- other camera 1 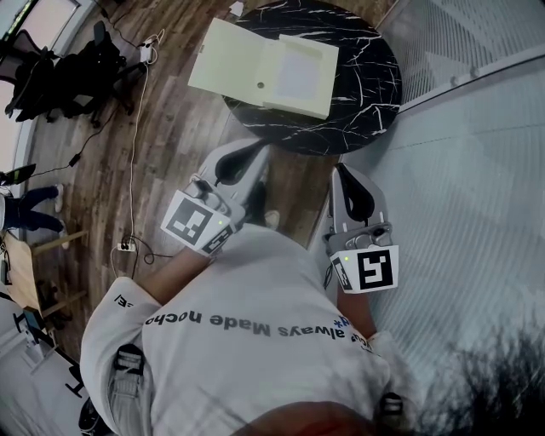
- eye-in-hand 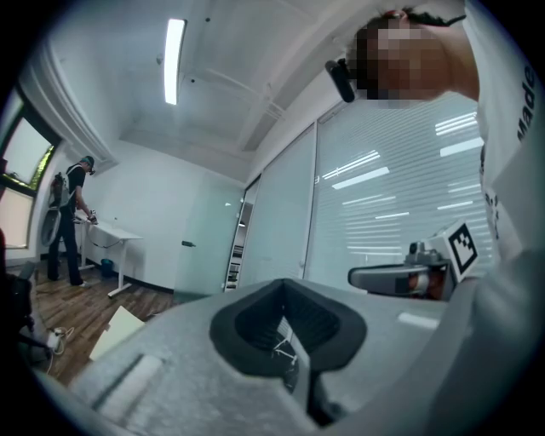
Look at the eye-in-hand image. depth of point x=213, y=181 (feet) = 7.5
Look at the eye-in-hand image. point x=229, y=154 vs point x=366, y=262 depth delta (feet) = 7.3
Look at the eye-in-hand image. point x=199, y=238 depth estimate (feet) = 6.6
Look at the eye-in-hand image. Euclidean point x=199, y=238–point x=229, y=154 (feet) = 6.3
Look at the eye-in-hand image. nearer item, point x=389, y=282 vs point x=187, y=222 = point x=389, y=282
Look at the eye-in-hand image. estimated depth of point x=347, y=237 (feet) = 1.8
